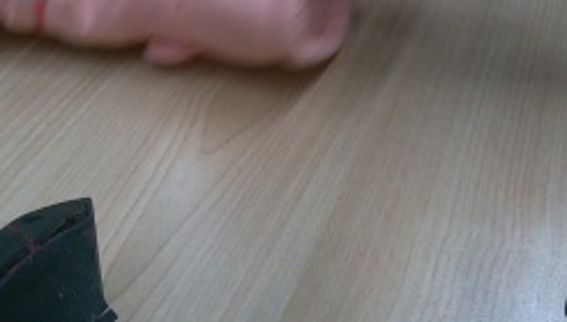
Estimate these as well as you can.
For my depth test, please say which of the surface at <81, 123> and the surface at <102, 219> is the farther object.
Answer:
surface at <81, 123>
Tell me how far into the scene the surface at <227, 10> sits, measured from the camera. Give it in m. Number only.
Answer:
0.167
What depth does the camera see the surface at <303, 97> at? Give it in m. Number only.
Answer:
0.185
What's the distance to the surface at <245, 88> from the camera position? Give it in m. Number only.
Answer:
0.190
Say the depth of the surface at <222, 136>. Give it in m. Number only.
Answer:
0.174
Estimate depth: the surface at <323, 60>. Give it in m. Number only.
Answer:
0.198
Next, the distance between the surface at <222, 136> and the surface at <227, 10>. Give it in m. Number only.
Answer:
0.041
